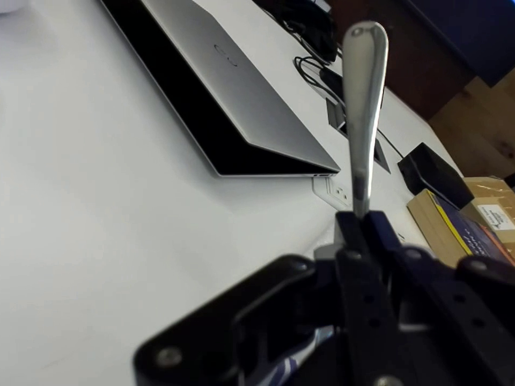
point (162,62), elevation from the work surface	0.025 m
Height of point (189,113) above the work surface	0.016 m
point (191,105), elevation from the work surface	0.024 m
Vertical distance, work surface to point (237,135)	0.044 m
